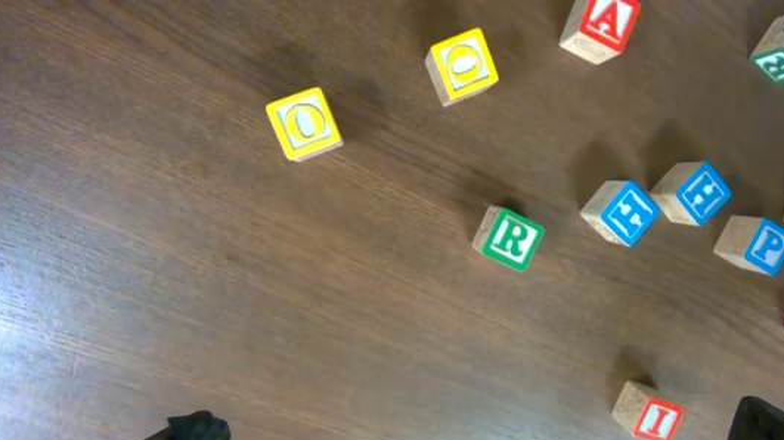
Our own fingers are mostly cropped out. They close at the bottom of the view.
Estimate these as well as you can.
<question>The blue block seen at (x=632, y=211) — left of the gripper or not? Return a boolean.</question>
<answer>false</answer>
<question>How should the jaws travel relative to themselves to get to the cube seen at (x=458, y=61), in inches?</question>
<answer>left by 0.1 inches, up by 2.3 inches, forward by 8.4 inches</answer>
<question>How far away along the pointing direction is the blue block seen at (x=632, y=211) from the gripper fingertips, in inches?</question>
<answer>8.3 inches</answer>
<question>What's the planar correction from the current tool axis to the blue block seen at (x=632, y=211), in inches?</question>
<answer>right by 4.1 inches, down by 1.1 inches</answer>
